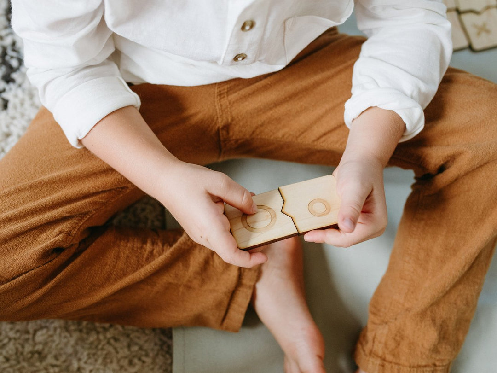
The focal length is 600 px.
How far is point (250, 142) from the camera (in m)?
0.64
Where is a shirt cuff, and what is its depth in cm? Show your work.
Pixel: (91, 105)
Edge pixels: (60, 124), (127, 84)
Apparent size = √((127 - 60)² + (124 - 84)²) = 78 px
True size ≈ 7.0 cm
Distance = focal length × true size / apparent size = 600 × 7.0 / 78 = 53.8 cm
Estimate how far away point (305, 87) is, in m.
0.62
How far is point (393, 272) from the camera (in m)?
0.60
